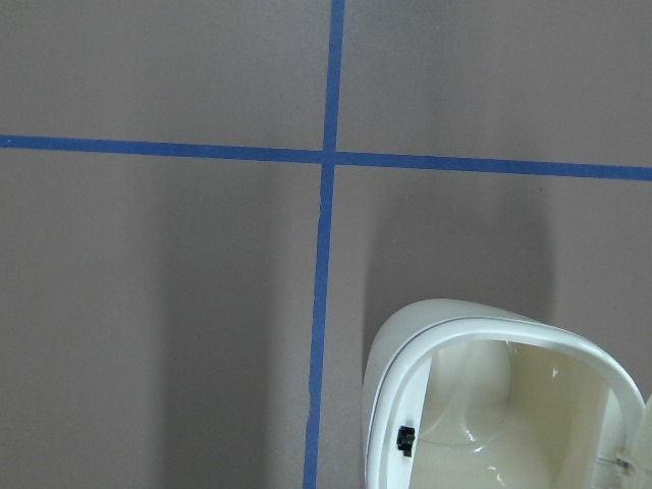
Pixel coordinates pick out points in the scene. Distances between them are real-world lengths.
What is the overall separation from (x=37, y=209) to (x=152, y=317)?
12.6cm

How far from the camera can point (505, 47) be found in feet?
1.19

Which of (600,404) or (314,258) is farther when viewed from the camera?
(314,258)

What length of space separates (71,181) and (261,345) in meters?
0.20

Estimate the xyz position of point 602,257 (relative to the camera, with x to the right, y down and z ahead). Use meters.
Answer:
(0.215, 0.011, 0.365)

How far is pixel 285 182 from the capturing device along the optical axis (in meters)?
0.37

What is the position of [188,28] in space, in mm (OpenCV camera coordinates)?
(-108, -169, 369)

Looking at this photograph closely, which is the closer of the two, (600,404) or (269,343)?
(600,404)

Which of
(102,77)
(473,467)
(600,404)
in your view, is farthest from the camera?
(102,77)

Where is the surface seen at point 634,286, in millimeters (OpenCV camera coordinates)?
(239, 34, 364)

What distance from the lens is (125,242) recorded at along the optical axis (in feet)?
1.22

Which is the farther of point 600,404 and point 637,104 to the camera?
point 637,104

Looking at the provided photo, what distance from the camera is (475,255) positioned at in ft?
1.20

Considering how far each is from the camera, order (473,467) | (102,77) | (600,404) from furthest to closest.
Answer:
1. (102,77)
2. (473,467)
3. (600,404)

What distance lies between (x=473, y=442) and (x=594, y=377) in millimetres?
134

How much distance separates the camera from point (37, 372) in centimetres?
37.7

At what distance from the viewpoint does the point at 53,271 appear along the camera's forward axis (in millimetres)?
375

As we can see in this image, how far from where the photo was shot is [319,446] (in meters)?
0.37

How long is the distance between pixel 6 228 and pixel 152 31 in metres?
0.20

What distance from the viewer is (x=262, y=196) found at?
370 millimetres

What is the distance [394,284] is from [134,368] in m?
0.22

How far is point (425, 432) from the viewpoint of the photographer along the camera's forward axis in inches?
14.02

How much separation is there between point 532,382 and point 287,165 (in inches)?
9.64
